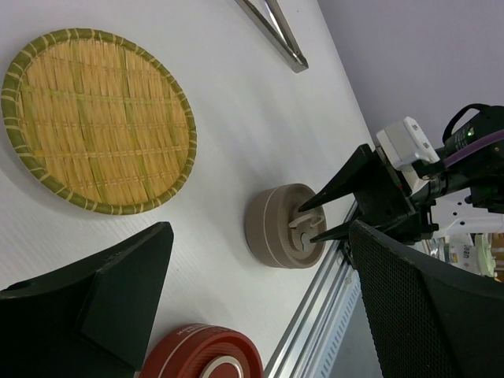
(1) Report the depth value at the brown lid at (197, 350).
Solution: Approx. 27.1 centimetres
(2) How far must the arm move sideways so the gripper is aligned with the brown lid at (197, 350)?
Solution: Left: 5.3 centimetres
